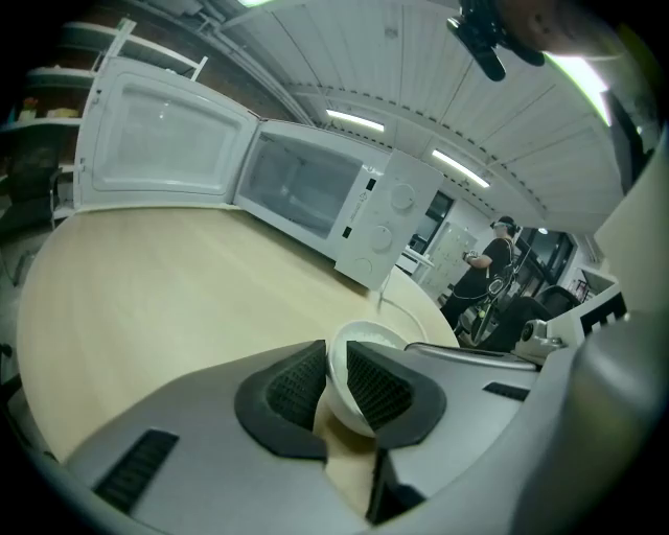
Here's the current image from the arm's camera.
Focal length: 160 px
point x=363, y=144 or point x=447, y=255 in front: Point x=363, y=144
point x=427, y=222 range from camera: 156.5 inches
line length point x=363, y=144 to point x=427, y=150: 155.2 inches
measured distance point x=271, y=218 to point x=396, y=342: 13.8 inches
more distant of point x=271, y=218 / point x=396, y=342: Point x=271, y=218
point-to-point distance point x=447, y=255–point x=427, y=222: 44.0 inches
camera range to point x=427, y=150: 108.4 inches
camera-to-point x=361, y=347 distance: 3.6 inches
